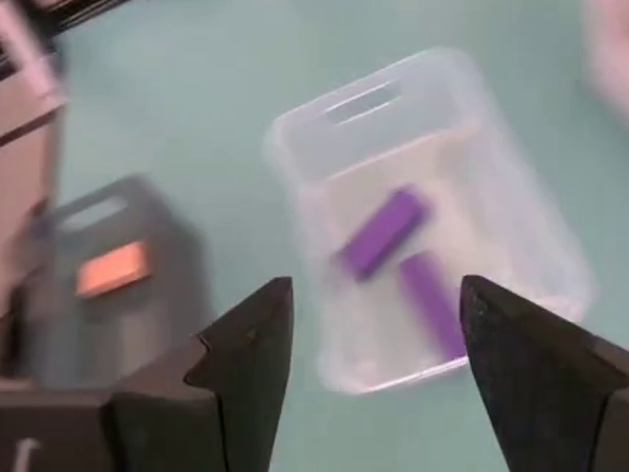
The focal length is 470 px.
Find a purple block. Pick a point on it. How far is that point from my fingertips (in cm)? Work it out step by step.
Where the fingertips would meet: at (375, 294), depth ≈ 10.9 cm
Purple block: at (419, 269), depth ≈ 31.3 cm
Ahead = object depth - fingertip depth = 31.3 - 10.9 = 20.4 cm
Right of the fingertips ≈ 4.9 cm
Down from the fingertips ≈ 1.8 cm
Straight-line distance = √(ahead² + right² + down²) = √(20.4² + 4.9² + 1.8²) = 21.1 cm
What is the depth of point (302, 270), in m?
0.361
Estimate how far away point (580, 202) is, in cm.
31.2
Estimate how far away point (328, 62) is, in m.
0.444
